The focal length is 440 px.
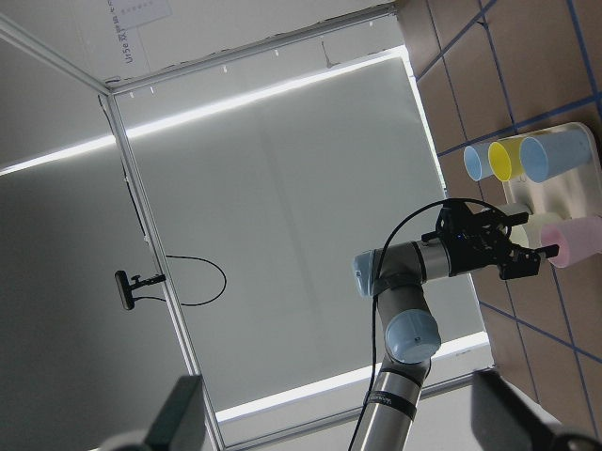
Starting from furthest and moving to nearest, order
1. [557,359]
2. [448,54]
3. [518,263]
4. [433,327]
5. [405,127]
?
[405,127]
[448,54]
[557,359]
[518,263]
[433,327]

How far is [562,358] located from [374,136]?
4.742ft

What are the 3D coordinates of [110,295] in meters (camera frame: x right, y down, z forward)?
(-1.001, 0.364, 2.275)

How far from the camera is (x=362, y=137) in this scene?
2.190 meters

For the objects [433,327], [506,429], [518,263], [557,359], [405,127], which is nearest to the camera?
[506,429]

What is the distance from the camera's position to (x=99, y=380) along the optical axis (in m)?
2.273

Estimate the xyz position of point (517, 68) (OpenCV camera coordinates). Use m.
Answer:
(0.401, -0.294, 0.814)

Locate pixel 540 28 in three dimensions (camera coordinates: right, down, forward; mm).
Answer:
(393, -326, 720)

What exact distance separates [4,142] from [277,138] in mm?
1407

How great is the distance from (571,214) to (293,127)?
62.29 inches

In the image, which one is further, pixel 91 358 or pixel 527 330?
pixel 91 358

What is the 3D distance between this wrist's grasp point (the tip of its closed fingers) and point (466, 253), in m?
0.597

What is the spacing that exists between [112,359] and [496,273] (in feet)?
6.387

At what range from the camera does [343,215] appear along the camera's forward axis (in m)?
2.194

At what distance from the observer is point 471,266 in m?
0.704

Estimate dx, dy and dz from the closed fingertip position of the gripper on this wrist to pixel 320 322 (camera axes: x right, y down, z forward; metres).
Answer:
(0.075, 0.428, 2.024)

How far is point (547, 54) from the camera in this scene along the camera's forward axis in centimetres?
72.0

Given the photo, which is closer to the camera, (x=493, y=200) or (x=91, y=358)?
(x=493, y=200)

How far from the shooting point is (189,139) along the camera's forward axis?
2219 mm

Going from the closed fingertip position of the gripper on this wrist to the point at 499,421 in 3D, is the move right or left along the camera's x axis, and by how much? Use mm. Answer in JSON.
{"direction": "right", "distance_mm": 44}

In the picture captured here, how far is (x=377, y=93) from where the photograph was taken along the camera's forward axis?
218.3cm

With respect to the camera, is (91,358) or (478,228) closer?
(478,228)

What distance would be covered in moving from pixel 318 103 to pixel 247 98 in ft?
1.166

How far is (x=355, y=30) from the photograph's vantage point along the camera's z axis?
55.64 inches

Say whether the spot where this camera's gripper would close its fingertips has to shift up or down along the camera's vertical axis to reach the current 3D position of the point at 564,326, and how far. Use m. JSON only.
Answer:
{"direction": "down", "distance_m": 0.156}

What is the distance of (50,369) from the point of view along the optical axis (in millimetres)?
2279

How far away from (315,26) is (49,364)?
6.966 feet
